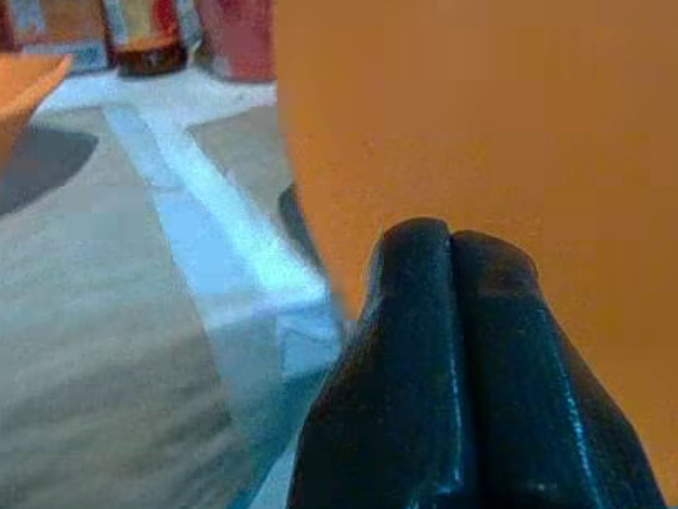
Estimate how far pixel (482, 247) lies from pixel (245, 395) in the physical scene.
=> 17.7 centimetres
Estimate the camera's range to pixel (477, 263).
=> 8.2 centimetres
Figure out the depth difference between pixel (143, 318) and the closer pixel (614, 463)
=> 18.6 centimetres
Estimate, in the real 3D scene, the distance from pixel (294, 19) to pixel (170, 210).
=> 12.2 centimetres
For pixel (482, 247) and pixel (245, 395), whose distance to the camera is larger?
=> pixel (245, 395)
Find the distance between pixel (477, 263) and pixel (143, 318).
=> 18.5 centimetres
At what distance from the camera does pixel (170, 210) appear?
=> 31.8 centimetres
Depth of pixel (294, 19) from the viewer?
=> 23.2 centimetres
